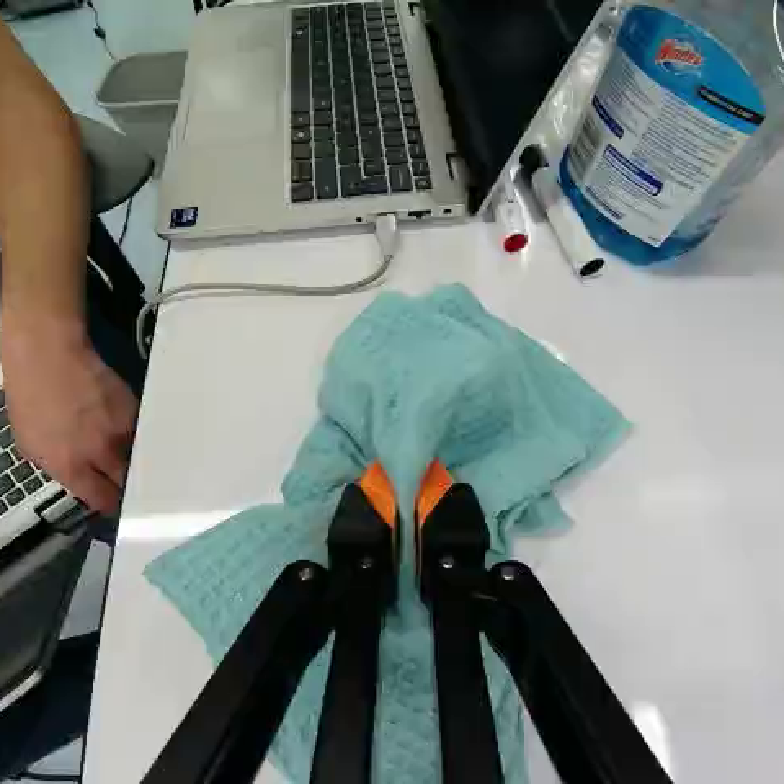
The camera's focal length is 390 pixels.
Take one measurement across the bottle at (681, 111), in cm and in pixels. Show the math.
Actual size ≈ 10.0 cm
Opposite edges: (602, 79), (775, 151)
Apparent size = sqrt((775 - 602)^2 + (151 - 79)^2) = 187 px
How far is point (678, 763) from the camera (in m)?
0.164
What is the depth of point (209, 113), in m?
0.317
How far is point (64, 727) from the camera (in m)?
0.504
